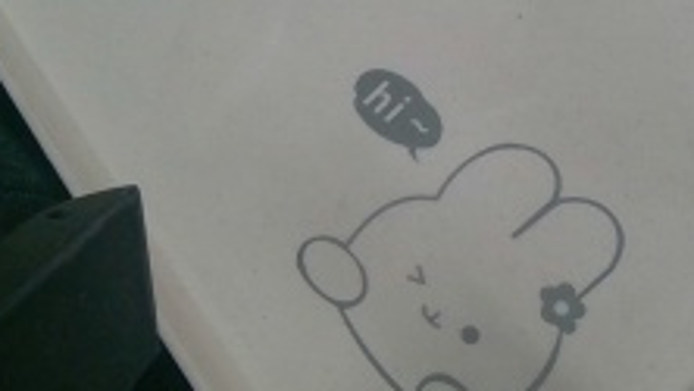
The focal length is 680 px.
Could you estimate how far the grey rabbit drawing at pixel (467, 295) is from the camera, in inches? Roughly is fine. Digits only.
7
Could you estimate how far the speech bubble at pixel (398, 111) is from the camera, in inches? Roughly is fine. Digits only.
8
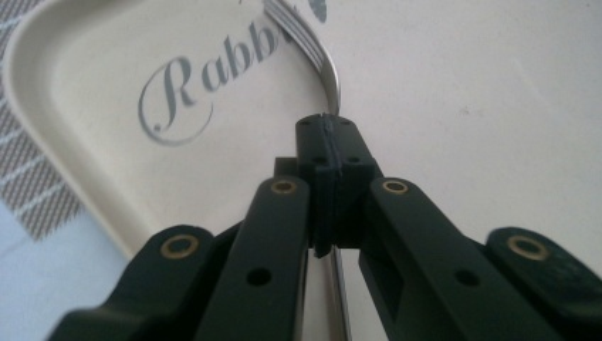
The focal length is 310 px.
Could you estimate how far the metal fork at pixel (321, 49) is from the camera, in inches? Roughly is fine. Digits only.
5
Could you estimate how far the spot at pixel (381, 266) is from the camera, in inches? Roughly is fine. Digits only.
3
